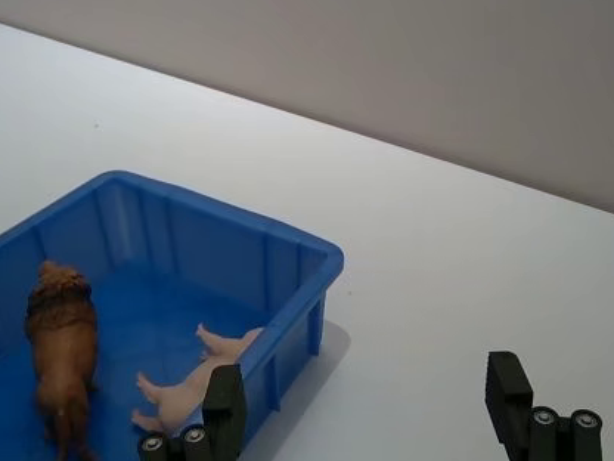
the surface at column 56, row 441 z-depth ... 29.6 cm.
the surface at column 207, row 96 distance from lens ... 65.8 cm.
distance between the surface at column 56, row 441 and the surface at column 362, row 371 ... 17.1 cm.
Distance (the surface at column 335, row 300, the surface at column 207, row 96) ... 34.6 cm.
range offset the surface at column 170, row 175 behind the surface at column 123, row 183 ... 14.0 cm.
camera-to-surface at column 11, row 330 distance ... 35.5 cm.
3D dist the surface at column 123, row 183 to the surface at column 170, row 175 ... 14.1 cm.
